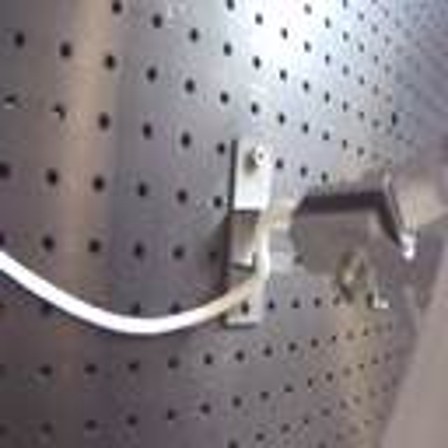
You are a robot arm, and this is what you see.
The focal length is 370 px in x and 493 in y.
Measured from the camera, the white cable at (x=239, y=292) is 20.5 cm away.
